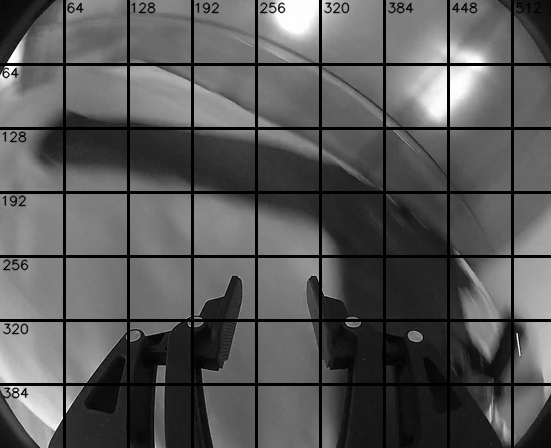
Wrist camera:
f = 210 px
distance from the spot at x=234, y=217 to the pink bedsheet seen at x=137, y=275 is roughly 0.110 m
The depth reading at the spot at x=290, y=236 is 0.234 m.
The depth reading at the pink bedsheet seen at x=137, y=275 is 0.129 m.
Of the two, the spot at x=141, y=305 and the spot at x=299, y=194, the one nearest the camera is the spot at x=141, y=305.
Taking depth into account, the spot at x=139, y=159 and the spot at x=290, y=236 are 0.189 m apart.
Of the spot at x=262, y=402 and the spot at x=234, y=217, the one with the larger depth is the spot at x=234, y=217.
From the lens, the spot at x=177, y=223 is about 0.170 m away.
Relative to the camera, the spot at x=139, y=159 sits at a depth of 0.190 m.
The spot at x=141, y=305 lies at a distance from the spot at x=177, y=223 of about 0.077 m.
